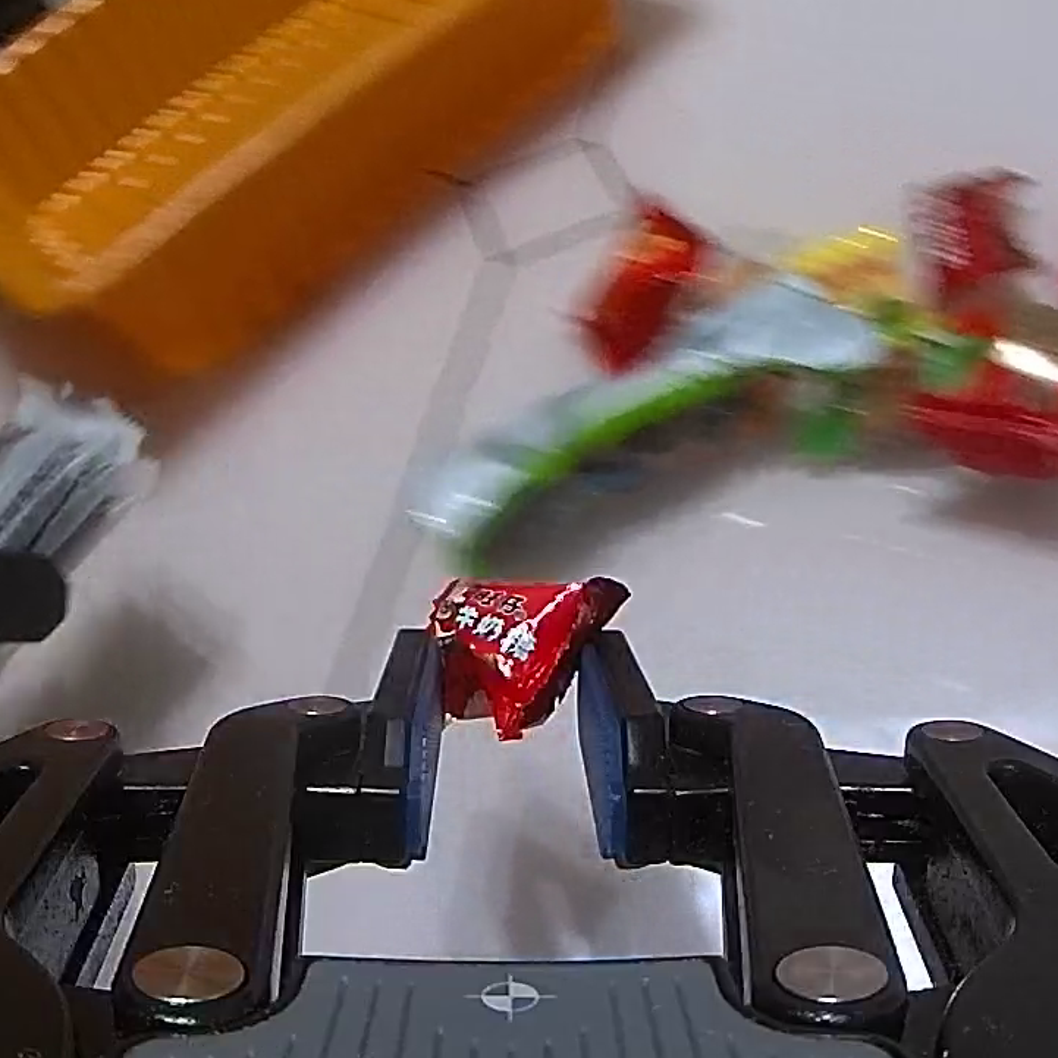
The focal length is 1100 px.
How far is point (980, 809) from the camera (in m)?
0.074
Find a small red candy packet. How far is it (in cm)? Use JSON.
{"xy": [520, 643], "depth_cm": 13.9}
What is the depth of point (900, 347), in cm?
24.9
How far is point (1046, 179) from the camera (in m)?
0.305
